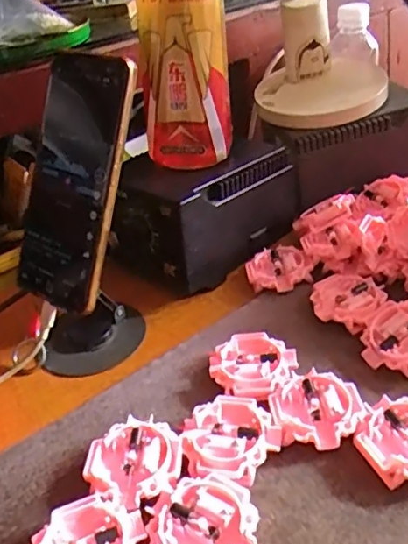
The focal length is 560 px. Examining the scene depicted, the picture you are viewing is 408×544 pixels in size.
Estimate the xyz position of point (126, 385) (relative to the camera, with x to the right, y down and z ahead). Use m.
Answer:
(-0.052, 0.076, 0.386)

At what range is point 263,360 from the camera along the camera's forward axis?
0.370 m

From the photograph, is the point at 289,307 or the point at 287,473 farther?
the point at 289,307

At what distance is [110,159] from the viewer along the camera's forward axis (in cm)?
34.4

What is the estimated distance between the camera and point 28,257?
394 millimetres

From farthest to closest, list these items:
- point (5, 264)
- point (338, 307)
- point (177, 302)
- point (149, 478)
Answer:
point (5, 264) > point (177, 302) > point (338, 307) > point (149, 478)

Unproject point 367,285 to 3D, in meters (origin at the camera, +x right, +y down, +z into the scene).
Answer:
(0.122, 0.010, 0.420)

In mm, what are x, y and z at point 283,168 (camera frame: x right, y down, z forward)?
(70, -91, 492)

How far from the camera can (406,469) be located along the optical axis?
29.4 cm

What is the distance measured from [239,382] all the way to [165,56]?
0.246 meters

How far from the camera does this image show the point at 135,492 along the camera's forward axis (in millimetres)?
302

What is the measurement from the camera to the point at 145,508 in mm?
295

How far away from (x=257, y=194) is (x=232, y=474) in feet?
0.802

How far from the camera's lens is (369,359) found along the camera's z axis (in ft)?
1.221

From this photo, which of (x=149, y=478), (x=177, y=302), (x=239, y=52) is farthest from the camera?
(x=239, y=52)

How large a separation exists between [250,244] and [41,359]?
0.647ft

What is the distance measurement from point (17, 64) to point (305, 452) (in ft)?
1.229

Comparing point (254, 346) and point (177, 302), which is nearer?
point (254, 346)

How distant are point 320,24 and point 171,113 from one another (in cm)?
21.1

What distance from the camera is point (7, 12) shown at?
520mm

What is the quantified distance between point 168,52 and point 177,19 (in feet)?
0.078

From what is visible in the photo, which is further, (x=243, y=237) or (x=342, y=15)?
(x=342, y=15)

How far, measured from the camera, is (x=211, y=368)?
0.375m
